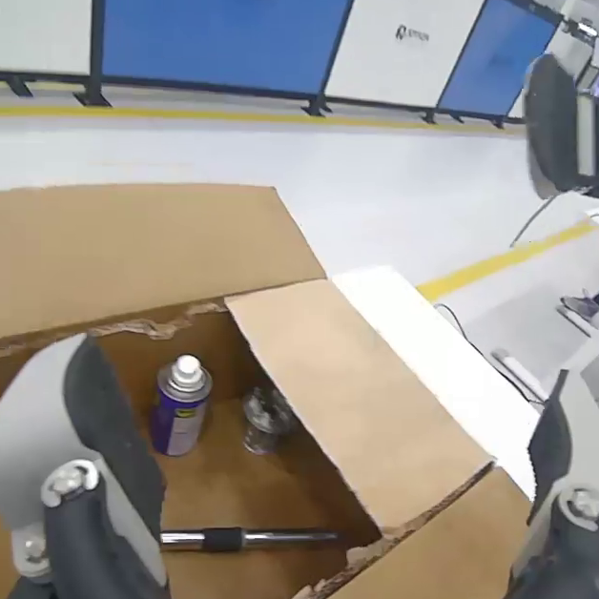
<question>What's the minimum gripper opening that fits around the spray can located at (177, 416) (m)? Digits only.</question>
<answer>0.040</answer>
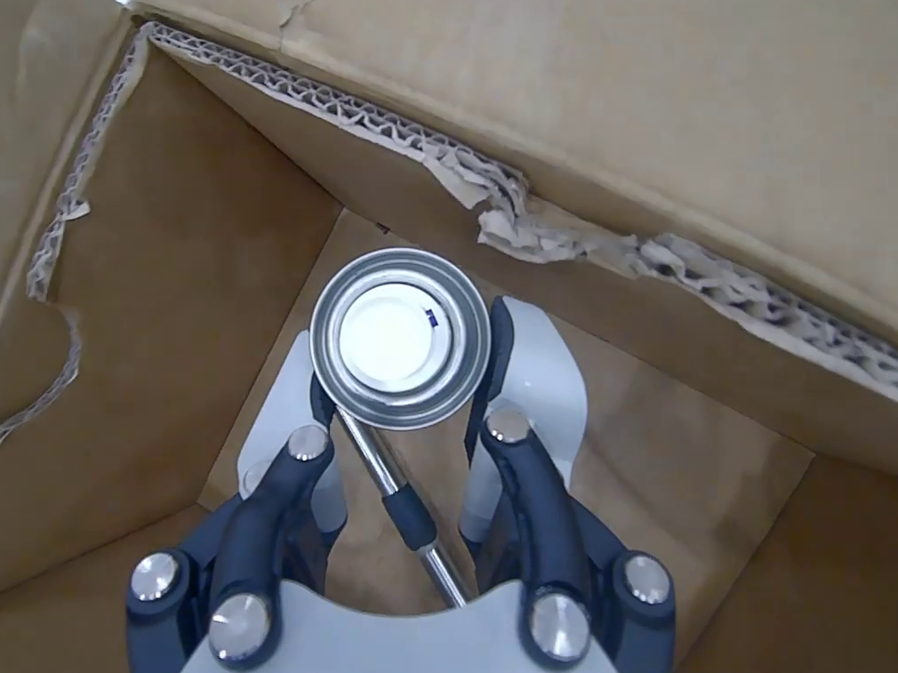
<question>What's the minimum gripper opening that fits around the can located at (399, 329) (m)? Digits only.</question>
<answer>0.042</answer>
